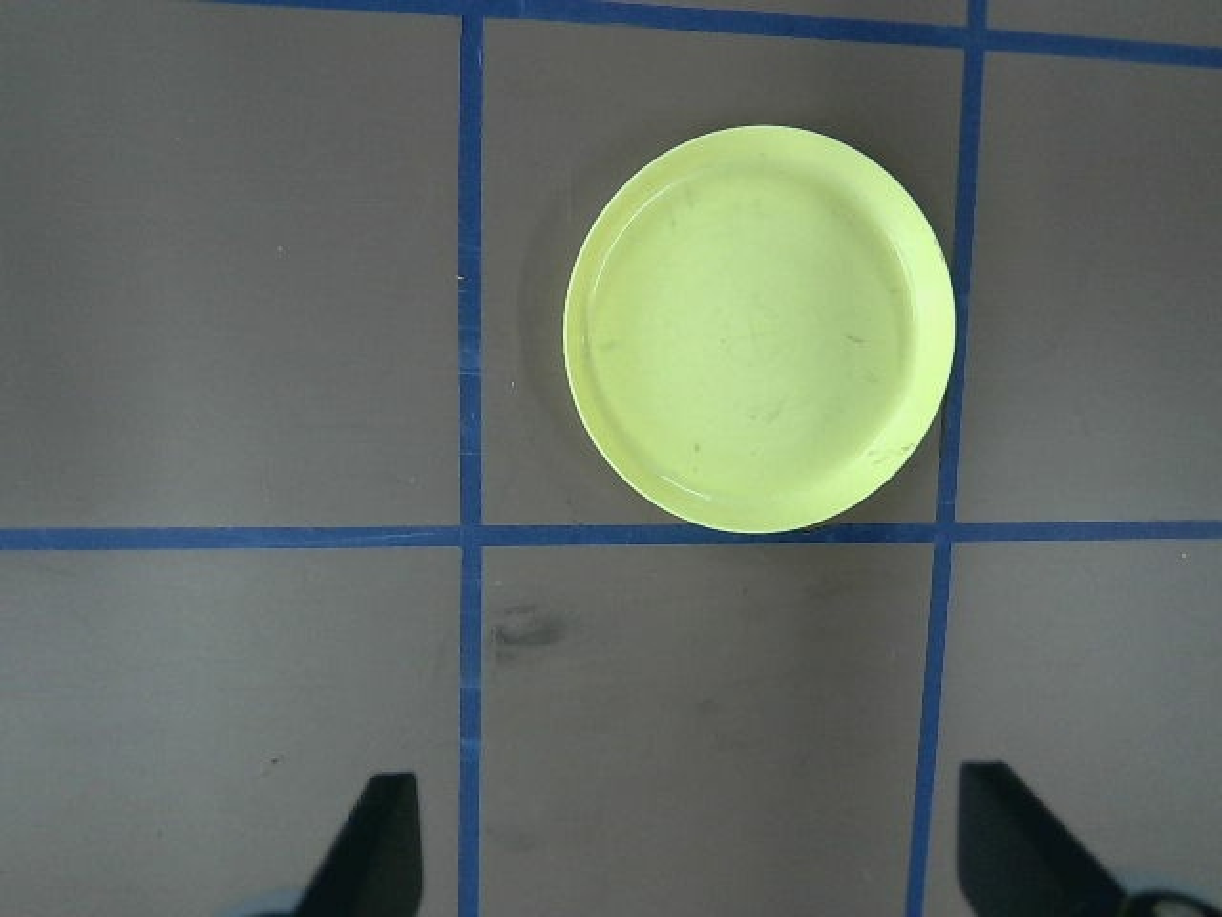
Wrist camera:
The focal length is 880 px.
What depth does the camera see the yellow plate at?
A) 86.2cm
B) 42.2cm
B) 42.2cm
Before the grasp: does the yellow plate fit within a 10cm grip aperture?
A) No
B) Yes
A) No
